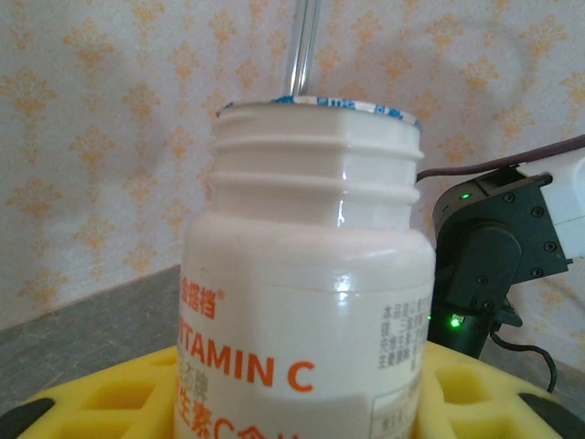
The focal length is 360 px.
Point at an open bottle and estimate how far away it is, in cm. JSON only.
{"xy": [303, 302], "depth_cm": 4.9}
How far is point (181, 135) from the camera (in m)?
0.587
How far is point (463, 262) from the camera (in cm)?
21.3
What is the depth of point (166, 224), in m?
0.619
